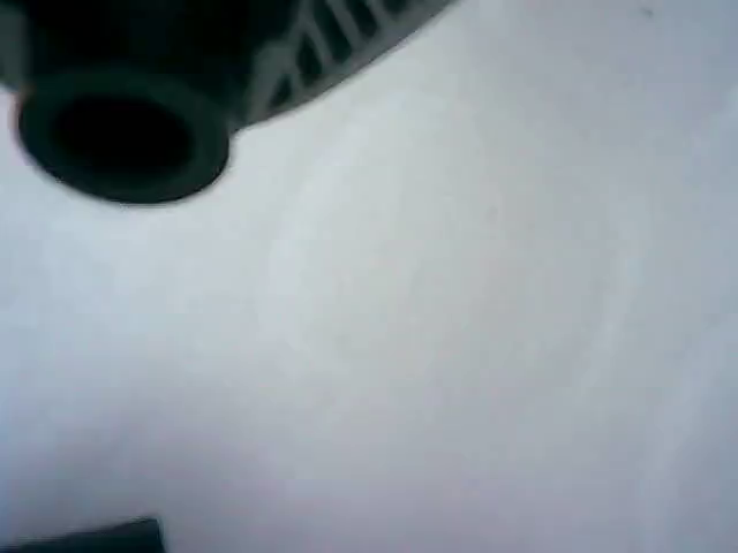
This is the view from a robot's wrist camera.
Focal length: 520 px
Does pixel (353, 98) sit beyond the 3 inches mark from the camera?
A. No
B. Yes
B. Yes
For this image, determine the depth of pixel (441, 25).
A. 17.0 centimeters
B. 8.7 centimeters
A. 17.0 centimeters
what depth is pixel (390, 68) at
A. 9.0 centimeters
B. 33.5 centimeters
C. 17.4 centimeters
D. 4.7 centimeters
C. 17.4 centimeters
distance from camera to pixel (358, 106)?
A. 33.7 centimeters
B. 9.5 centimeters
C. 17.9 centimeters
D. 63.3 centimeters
C. 17.9 centimeters
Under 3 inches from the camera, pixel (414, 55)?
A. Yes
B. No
B. No
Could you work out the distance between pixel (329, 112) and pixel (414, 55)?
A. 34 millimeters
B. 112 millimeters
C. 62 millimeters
A. 34 millimeters
